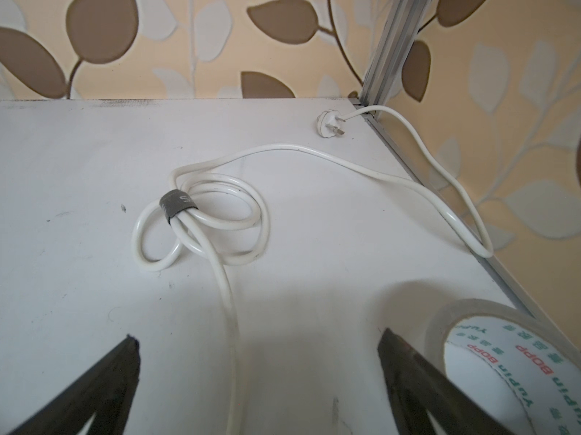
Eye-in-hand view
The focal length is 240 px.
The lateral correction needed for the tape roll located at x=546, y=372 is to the right.
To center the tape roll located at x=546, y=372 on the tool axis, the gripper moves 16 centimetres to the right and 5 centimetres down.
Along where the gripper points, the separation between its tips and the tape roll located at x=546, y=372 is 2 centimetres.
